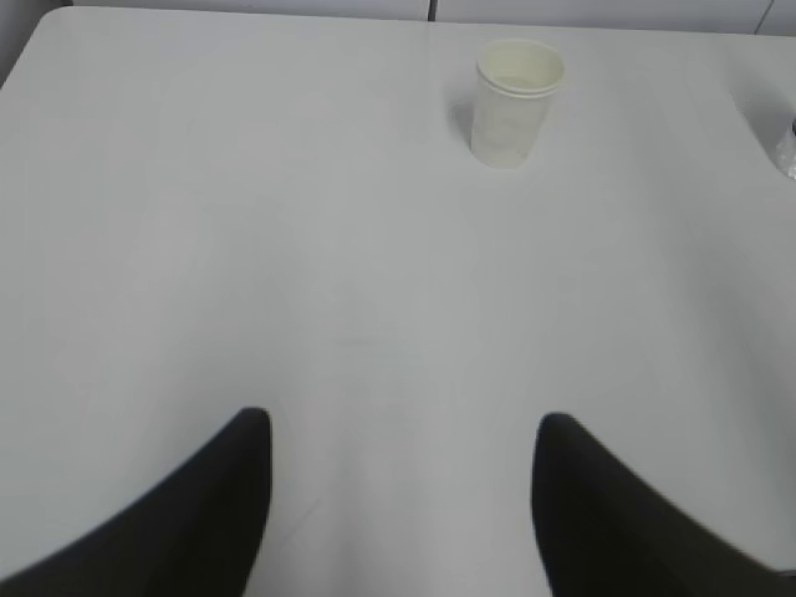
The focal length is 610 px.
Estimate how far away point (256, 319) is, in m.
0.419
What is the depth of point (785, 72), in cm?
66.7
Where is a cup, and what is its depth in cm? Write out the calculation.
Position in the image: (520, 71)
Edges: (481, 159), (531, 41)
Apparent size = √((531 - 481)² + (159 - 41)²) = 128 px
Actual size ≈ 10.3 cm
Depth = focal length · actual size / apparent size = 610 · 10.3 / 128 = 49.1 cm
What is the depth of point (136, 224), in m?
0.464
